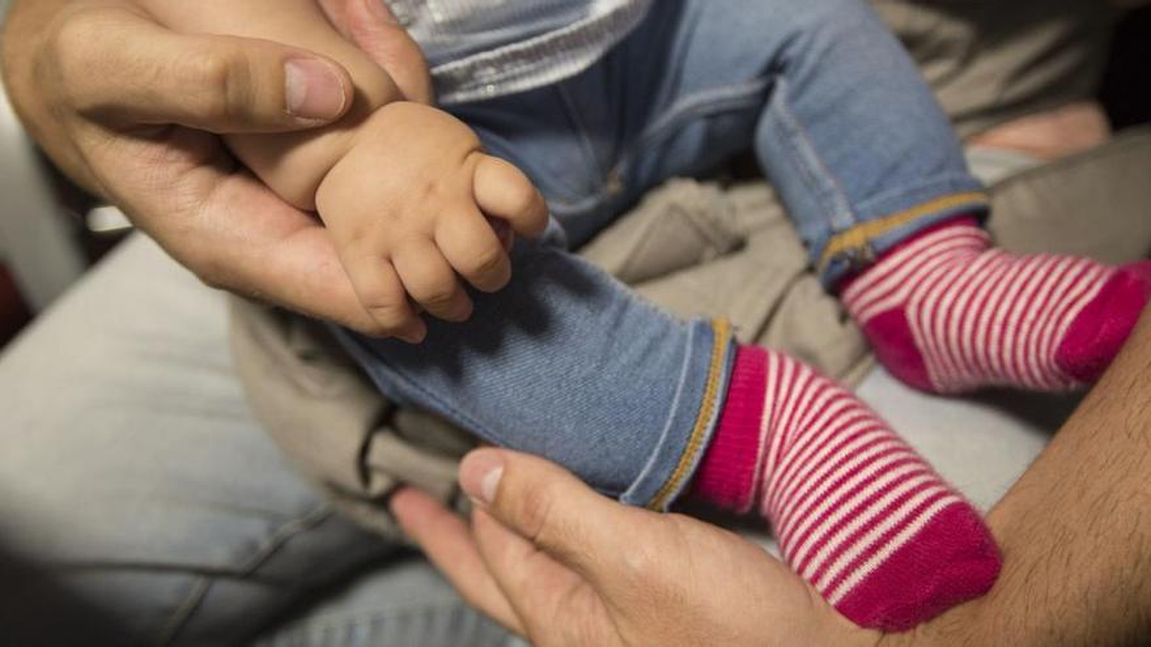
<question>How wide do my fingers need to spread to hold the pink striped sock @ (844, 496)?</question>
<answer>1.6 inches</answer>
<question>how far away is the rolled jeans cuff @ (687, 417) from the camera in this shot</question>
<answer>12.5 inches</answer>
